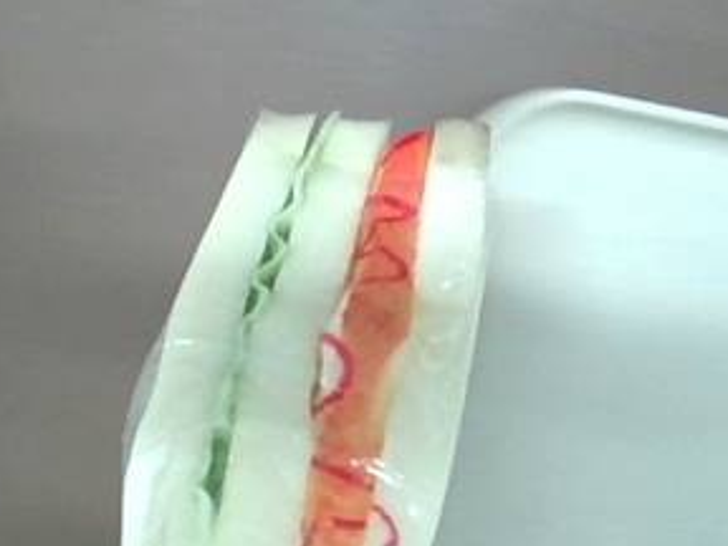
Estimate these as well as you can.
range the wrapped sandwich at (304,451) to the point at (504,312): 6 inches
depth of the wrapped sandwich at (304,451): 5 inches
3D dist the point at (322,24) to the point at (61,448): 6 inches
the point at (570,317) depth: 12 inches
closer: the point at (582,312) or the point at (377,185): the point at (377,185)
